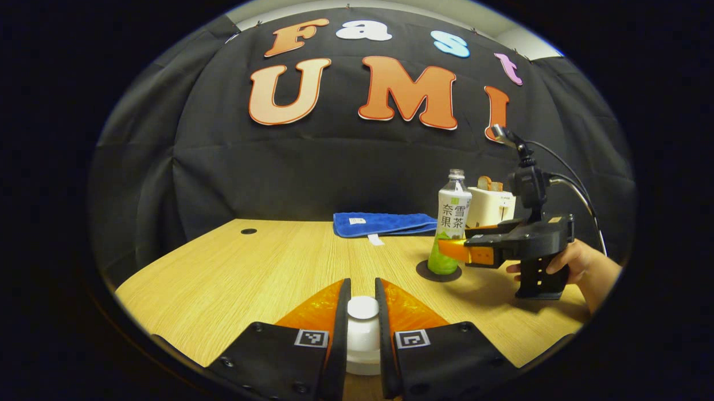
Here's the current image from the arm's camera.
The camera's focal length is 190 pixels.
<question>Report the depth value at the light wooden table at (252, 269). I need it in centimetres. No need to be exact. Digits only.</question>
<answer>31</answer>
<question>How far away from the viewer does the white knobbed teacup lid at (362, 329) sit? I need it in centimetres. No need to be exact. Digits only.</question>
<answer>8</answer>
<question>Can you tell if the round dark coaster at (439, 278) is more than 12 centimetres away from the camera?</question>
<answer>yes</answer>
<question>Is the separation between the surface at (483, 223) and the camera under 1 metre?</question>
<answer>yes</answer>
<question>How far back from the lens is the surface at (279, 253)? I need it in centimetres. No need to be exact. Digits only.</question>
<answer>40</answer>
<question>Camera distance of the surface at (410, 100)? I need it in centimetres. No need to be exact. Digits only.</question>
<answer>50</answer>
